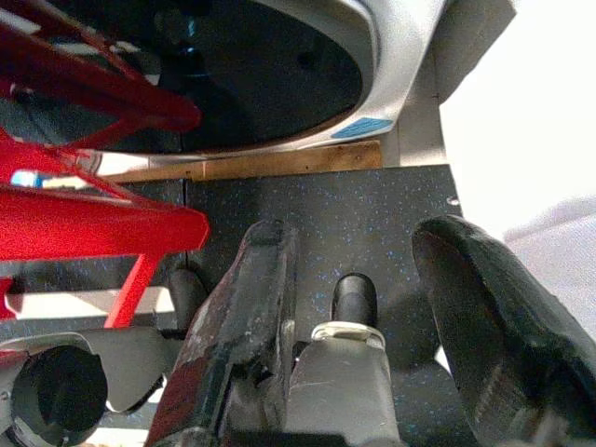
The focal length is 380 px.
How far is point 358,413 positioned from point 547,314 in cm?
14.6

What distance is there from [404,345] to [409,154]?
0.355 metres

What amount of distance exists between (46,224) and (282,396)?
41.6 cm

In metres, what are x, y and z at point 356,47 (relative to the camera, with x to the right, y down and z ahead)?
(0.042, -0.125, 0.271)

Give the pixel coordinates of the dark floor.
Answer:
[372,206]

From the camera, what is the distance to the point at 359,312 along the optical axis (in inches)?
22.31

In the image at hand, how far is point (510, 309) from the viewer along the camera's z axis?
62 millimetres

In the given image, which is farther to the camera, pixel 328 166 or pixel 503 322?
pixel 328 166

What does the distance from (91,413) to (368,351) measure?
0.792 ft

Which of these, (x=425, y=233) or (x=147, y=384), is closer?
(x=425, y=233)

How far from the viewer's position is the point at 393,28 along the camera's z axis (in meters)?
0.276

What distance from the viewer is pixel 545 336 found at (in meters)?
0.057

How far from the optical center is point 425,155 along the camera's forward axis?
2.359 ft

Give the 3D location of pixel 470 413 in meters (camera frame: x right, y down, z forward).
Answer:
(0.034, 0.039, 0.073)

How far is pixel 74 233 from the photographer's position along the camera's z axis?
1.385 feet

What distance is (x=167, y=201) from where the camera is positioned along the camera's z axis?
696mm

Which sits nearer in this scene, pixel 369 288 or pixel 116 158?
pixel 369 288

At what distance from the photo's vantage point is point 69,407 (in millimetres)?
297
